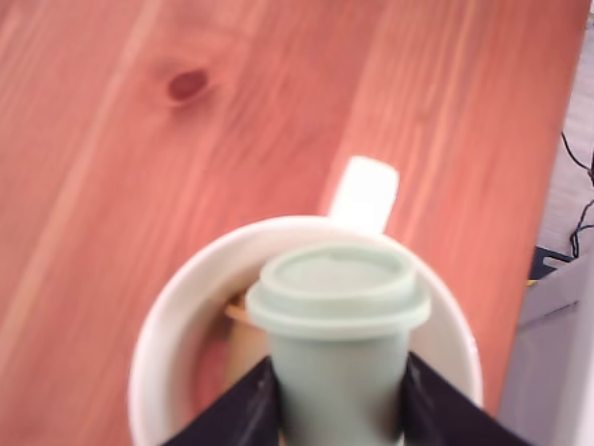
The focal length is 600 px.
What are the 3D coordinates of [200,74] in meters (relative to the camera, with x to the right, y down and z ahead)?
(-0.039, -0.059, 0.244)

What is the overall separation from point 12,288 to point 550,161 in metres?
0.212

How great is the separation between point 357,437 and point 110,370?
12.8 cm

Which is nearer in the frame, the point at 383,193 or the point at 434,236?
the point at 383,193

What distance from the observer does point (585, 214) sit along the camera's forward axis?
1.020 m

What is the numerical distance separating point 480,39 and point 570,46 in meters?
0.040

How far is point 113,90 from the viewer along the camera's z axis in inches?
9.41

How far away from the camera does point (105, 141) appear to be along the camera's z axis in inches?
9.20

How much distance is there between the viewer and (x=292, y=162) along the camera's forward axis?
23.8 cm

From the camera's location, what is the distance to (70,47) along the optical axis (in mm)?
242

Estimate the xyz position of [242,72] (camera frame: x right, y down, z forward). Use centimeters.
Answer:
(-2.2, -6.0, 24.5)

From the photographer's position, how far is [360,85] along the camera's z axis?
248 millimetres

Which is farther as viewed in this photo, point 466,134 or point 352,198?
point 466,134

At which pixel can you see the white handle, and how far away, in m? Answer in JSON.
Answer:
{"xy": [363, 193], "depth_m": 0.168}

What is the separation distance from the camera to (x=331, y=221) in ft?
0.495

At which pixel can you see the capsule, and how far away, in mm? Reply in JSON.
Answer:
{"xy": [339, 356], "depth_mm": 105}

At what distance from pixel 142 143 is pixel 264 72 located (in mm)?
56

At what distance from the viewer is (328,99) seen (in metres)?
0.245

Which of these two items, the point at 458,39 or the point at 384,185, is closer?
the point at 384,185
